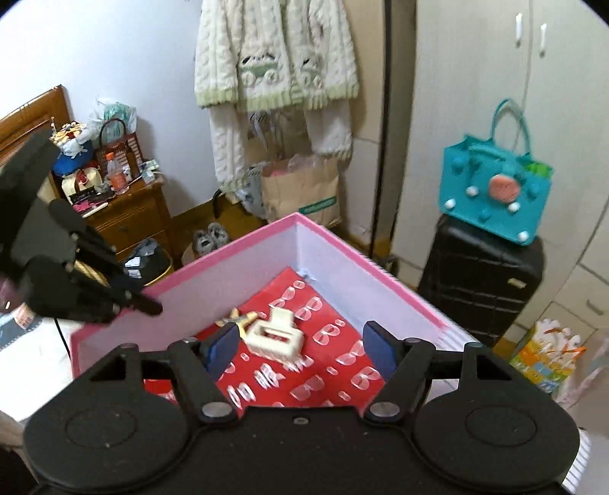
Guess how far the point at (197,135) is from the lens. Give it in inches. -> 53.1 inches.
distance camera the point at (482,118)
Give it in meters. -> Approximately 0.622 meters.
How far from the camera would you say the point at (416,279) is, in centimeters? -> It's about 115.6 centimeters away.
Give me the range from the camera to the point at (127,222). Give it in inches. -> Roughly 39.2 inches.
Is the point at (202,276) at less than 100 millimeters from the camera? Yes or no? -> no
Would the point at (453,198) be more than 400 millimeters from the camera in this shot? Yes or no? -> yes
